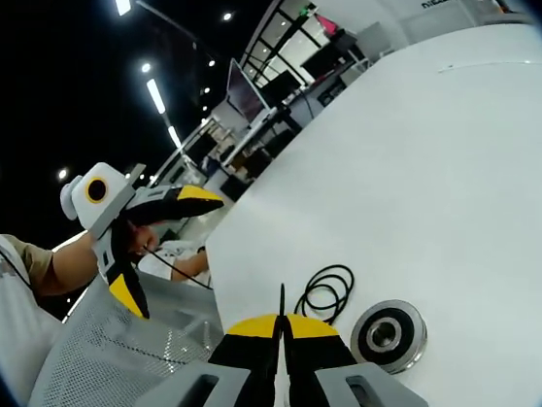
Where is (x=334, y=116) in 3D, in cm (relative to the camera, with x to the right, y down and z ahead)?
(16.8, -23.7, 49.7)

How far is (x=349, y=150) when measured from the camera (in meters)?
0.296

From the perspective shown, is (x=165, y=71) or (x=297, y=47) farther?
(x=297, y=47)

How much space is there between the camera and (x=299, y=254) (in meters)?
0.212

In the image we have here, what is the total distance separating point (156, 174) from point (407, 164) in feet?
15.963

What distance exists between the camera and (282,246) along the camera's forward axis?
25.1cm

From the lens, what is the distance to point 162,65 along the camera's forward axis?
2.025 meters

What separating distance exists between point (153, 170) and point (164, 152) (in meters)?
0.476

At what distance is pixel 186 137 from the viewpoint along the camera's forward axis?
14.128ft

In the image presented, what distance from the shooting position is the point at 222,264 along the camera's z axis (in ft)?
1.146

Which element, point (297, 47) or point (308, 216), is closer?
point (308, 216)

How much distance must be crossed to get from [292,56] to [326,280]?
3.906 m

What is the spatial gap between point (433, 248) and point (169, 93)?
3745 mm

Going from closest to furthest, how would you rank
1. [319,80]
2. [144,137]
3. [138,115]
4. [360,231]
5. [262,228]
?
1. [360,231]
2. [262,228]
3. [319,80]
4. [138,115]
5. [144,137]

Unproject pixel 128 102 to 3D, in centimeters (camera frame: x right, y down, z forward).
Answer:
(-202.8, -144.2, 212.4)

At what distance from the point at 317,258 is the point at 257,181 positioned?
0.416 meters

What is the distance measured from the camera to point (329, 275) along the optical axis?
0.160m

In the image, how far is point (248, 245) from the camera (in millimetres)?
327

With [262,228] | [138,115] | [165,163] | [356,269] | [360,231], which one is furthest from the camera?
[165,163]

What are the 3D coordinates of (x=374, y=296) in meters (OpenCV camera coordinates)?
(0.070, 0.063, 0.116)

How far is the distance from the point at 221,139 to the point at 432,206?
4023 mm

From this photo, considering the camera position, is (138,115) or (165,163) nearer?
(138,115)

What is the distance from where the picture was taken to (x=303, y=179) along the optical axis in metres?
0.348
